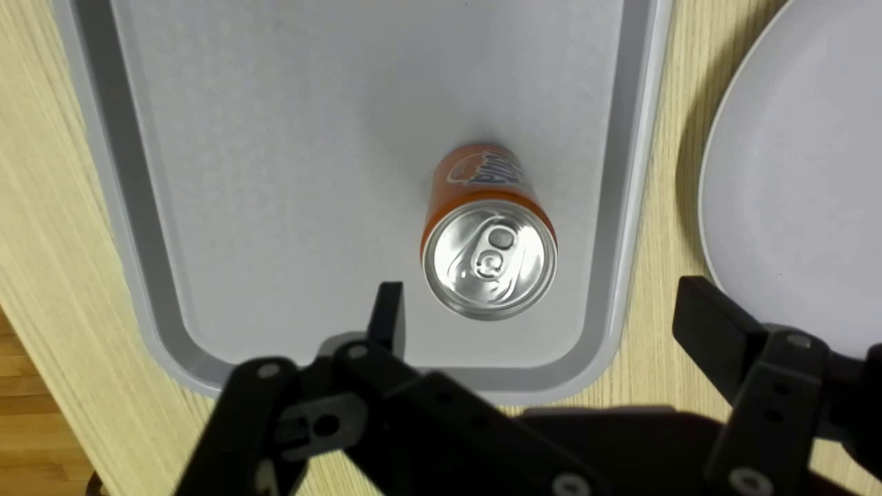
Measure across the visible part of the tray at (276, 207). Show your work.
Real size: about 30.5 cm
Edges: (106, 202), (640, 202)
Size in the image = 640 - 106 = 534 px
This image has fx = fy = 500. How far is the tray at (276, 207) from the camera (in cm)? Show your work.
Depth = focal length * real size / size in the image = 500 * 30.5 / 534 = 28.6 cm
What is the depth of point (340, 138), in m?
0.287
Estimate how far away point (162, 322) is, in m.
0.325
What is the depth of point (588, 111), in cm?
27.9
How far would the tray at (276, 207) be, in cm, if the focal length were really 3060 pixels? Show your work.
Depth = focal length * real size / size in the image = 3060 * 30.5 / 534 = 174.8 cm
